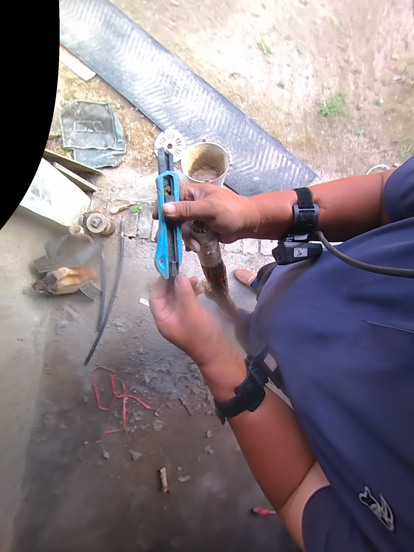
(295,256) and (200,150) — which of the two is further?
(200,150)

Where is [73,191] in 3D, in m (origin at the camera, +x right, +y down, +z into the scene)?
(-0.795, -0.500, 1.088)

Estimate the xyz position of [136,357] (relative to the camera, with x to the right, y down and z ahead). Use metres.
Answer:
(-0.465, 0.542, 1.213)

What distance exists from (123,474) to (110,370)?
63.7 cm

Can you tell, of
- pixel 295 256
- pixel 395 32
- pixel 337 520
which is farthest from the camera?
pixel 395 32

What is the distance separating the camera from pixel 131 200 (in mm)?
1285

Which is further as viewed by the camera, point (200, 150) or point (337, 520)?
point (200, 150)

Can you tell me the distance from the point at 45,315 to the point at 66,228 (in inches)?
22.27

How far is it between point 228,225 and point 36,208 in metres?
1.09

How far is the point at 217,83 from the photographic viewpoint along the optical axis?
1.41 m

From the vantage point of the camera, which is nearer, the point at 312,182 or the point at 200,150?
the point at 200,150

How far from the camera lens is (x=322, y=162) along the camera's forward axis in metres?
1.35

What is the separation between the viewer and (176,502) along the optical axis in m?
1.13

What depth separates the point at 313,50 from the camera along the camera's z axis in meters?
1.41

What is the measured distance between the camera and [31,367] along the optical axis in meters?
1.09

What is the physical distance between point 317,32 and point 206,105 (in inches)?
40.90

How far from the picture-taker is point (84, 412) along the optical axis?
1154 mm

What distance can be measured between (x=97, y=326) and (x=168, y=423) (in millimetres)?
786

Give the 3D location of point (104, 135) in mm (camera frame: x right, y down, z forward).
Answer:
(-746, -1022, 1338)

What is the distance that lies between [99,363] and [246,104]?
214.8 cm

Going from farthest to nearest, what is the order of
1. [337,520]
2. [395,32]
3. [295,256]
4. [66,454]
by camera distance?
1. [395,32]
2. [66,454]
3. [295,256]
4. [337,520]

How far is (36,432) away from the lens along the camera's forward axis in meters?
1.13

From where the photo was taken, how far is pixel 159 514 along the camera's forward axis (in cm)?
111.5
